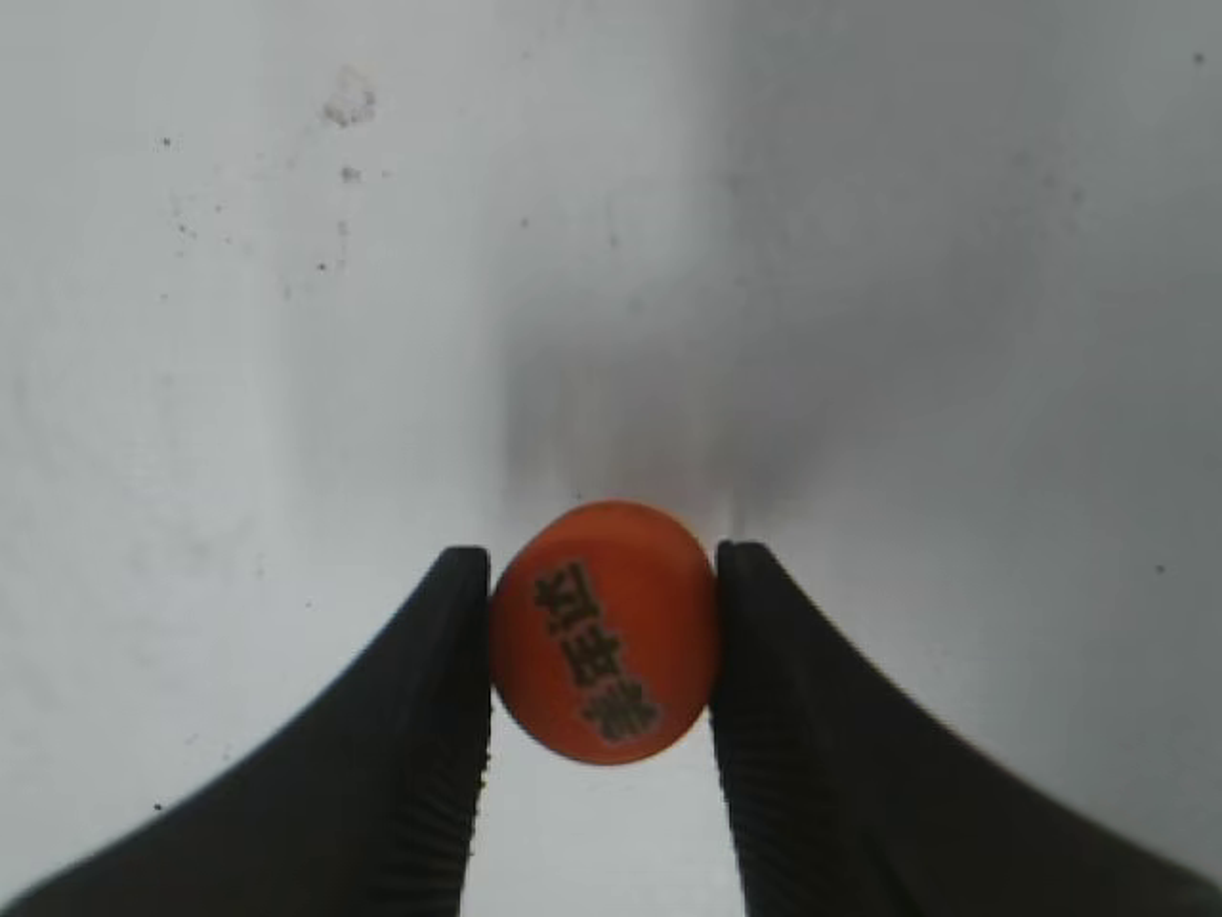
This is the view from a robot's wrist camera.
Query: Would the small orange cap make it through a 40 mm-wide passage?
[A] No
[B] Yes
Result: [B] Yes
